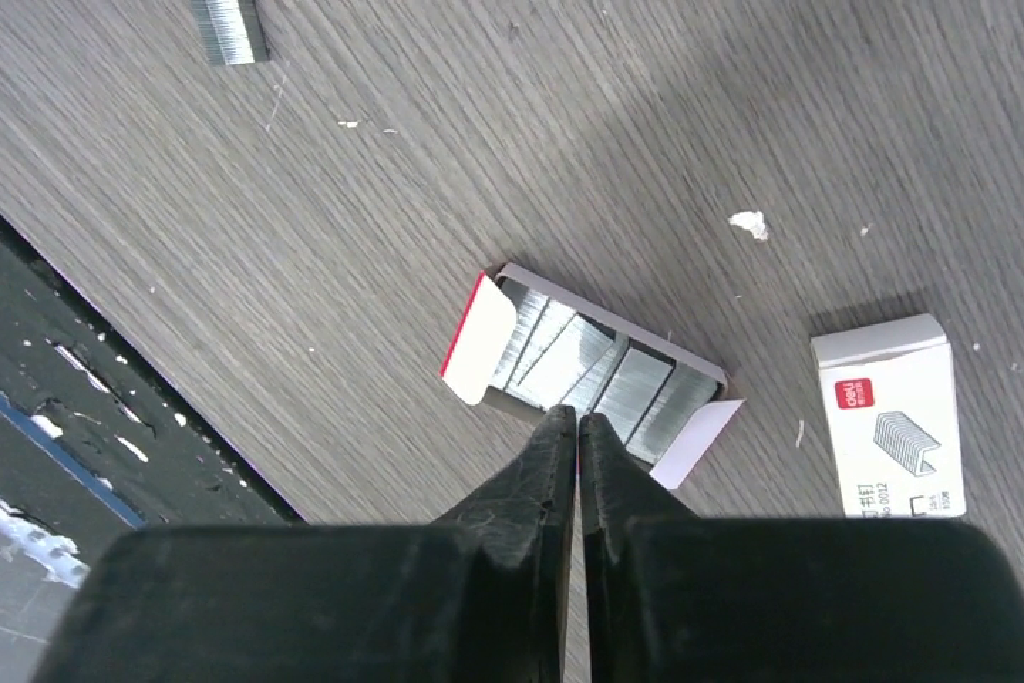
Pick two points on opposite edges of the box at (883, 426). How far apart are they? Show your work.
Real size ≈ 3.0 cm
Edge pixels: (831, 437), (955, 412)
Size in the image = sqrt((955 - 831)^2 + (437 - 412)^2) = 126 px
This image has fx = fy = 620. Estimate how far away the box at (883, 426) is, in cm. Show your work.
Distance = focal length * real size / size in the image = 620 * 3.0 / 126 = 14.8 cm
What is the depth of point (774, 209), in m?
0.150
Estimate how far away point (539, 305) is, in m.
0.159
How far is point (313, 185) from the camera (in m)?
0.166
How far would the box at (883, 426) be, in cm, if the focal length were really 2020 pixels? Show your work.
Distance = focal length * real size / size in the image = 2020 * 3.0 / 126 = 48.1 cm
